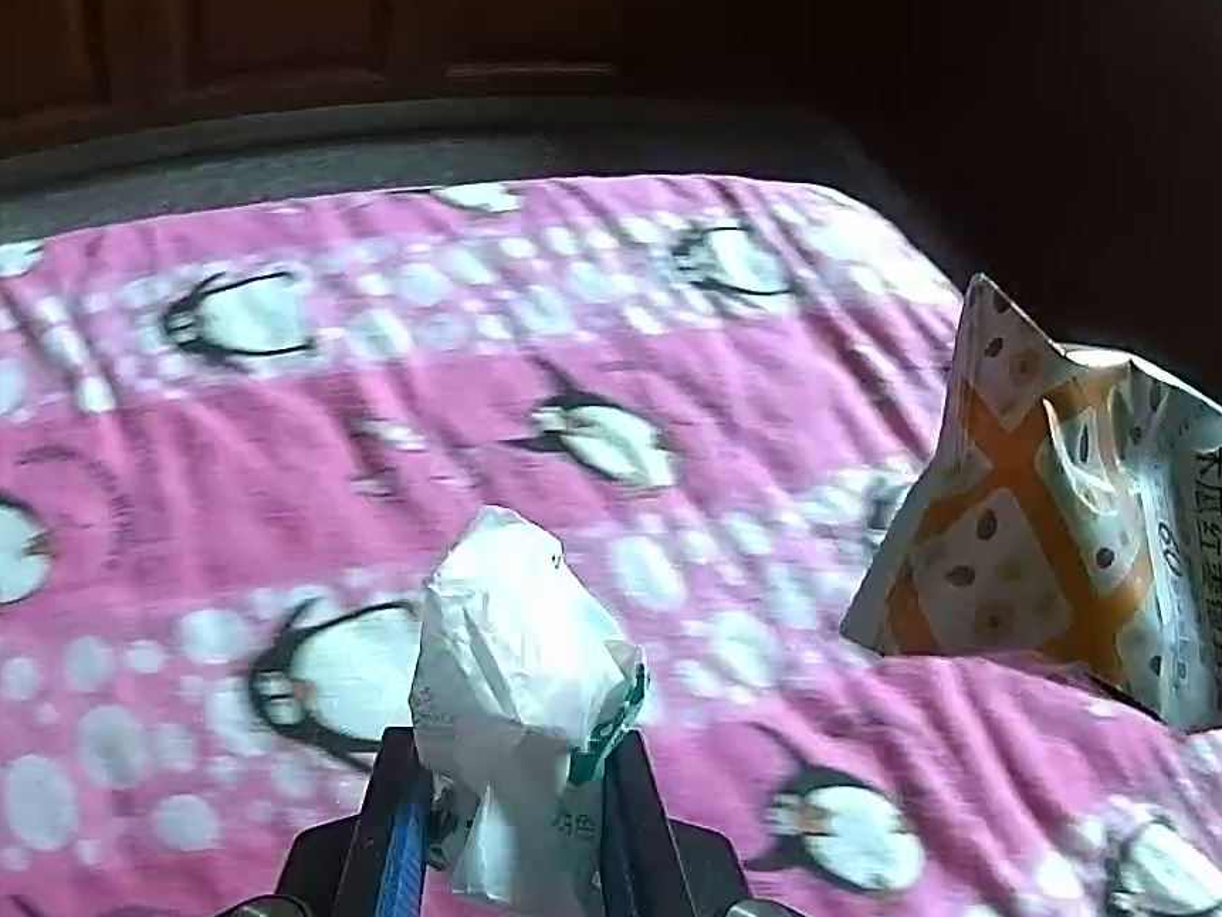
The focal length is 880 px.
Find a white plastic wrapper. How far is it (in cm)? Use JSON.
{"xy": [524, 689], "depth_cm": 10.4}
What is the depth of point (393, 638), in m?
0.225
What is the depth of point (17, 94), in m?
0.919
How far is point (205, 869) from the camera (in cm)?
18.5
